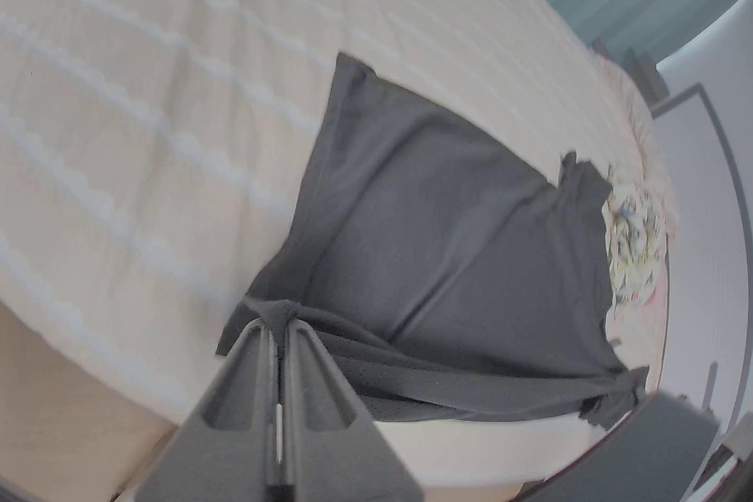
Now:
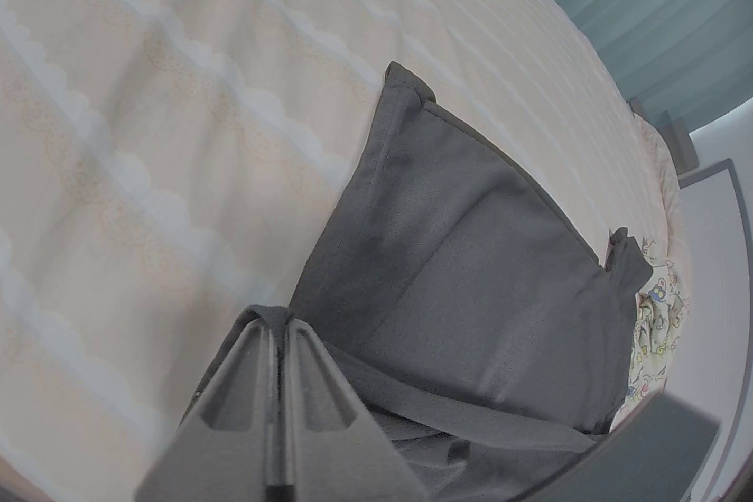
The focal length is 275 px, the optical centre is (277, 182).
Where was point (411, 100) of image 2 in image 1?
[355, 74]
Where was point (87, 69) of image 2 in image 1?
[141, 84]
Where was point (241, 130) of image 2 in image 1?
[249, 109]
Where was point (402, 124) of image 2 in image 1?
[351, 91]
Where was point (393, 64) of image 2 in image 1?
[340, 52]
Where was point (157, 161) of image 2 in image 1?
[203, 134]
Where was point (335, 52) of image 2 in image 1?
[301, 50]
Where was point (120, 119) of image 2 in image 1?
[173, 112]
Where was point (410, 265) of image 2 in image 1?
[366, 173]
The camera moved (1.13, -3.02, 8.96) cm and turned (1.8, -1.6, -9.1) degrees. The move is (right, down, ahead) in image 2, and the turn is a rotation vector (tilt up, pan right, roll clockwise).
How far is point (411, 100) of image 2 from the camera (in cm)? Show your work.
Match in image 1: (355, 74)
Lens distortion: too large to triangulate
Depth by eye ≈ 16.2 cm
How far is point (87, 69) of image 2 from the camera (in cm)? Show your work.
Match in image 1: (141, 84)
Lens distortion: too large to triangulate
Depth by eye ≈ 13.2 cm
